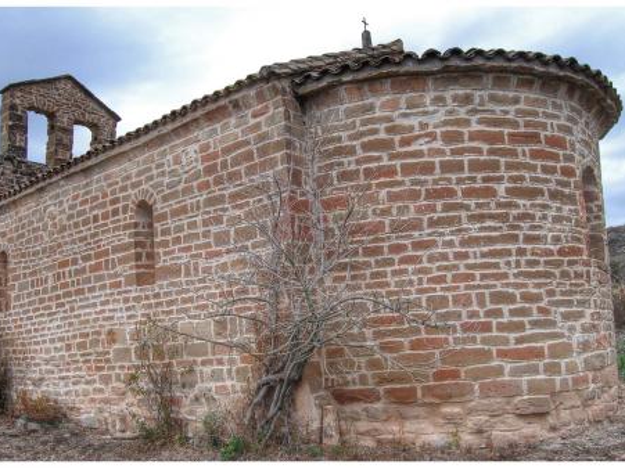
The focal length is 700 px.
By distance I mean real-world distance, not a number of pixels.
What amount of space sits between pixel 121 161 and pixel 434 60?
4.22 metres

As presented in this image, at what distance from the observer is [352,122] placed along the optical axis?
6.94 meters

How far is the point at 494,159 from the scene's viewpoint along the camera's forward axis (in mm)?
6782

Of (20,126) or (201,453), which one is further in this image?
(20,126)

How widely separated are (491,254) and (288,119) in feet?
7.72

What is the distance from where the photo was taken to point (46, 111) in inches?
520

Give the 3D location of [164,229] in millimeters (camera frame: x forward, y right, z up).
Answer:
(8119, -1749, 57)

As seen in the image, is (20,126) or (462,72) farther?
(20,126)

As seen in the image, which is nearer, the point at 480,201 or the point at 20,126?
the point at 480,201

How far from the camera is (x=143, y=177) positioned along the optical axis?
8.44 m

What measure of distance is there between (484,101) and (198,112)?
306cm

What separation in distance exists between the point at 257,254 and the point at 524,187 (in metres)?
2.67

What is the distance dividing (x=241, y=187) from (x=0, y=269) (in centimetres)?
589

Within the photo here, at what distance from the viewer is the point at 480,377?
6.40 meters

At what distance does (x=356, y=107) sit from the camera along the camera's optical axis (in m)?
6.95

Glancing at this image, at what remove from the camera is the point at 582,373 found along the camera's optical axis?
6.77 metres

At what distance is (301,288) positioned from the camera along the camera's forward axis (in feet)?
20.5

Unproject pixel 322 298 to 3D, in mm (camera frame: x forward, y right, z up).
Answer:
(6671, 91, -617)

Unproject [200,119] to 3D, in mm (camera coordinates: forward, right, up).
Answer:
(7763, -1262, 1286)

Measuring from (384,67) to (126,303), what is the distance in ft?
13.9

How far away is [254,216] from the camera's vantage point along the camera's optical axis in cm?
708
